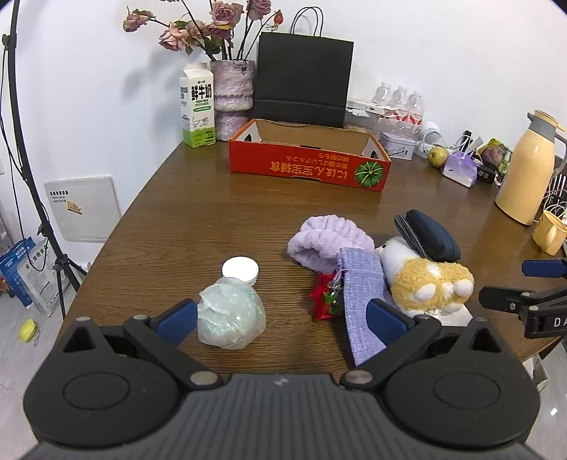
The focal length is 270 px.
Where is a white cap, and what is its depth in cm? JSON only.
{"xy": [240, 269], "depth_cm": 29.1}
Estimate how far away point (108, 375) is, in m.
0.051
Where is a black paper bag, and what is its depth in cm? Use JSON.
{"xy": [301, 81], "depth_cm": 62.2}
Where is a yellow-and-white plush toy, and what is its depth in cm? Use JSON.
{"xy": [429, 280], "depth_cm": 24.0}
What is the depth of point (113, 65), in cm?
60.7
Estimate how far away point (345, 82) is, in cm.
61.3
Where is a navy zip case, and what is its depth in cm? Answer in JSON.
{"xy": [431, 235], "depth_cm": 27.3}
